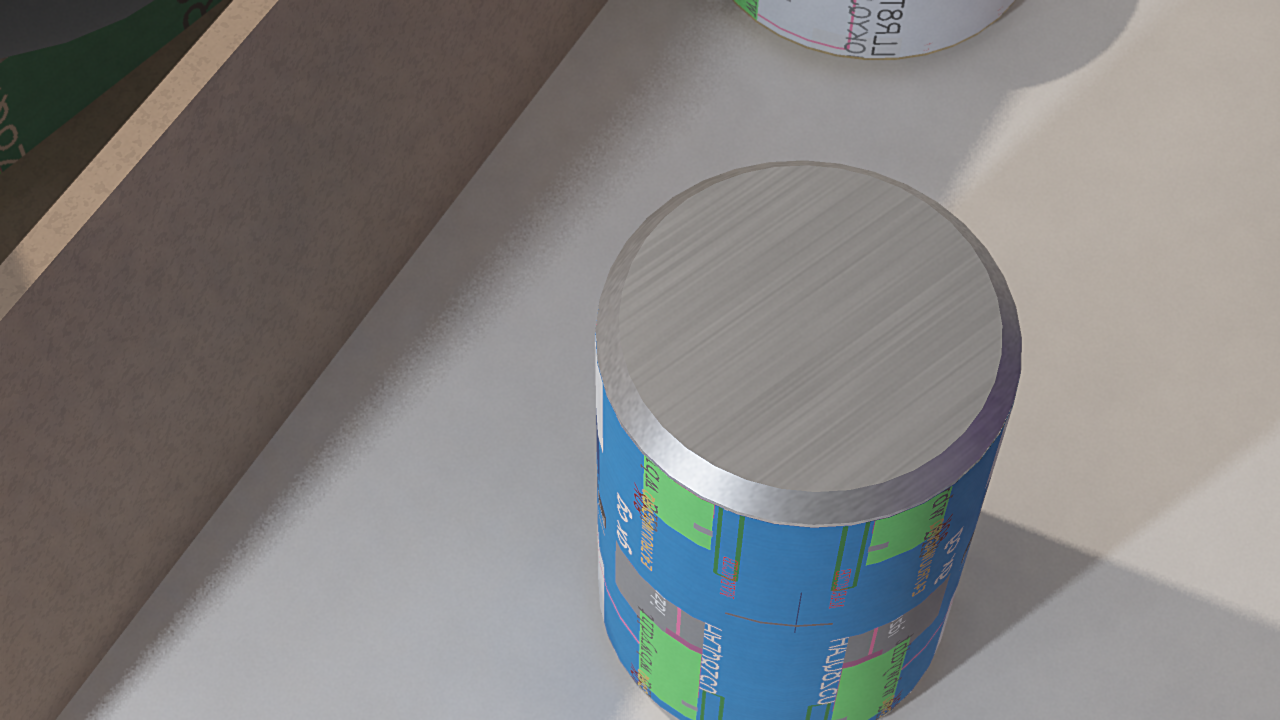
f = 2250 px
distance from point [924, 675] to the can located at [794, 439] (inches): 4.6
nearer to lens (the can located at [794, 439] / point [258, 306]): can located at [794, 439]
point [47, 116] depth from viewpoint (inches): 20.9
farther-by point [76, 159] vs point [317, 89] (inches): 3.7
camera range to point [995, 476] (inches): 19.6
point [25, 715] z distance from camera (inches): 17.8
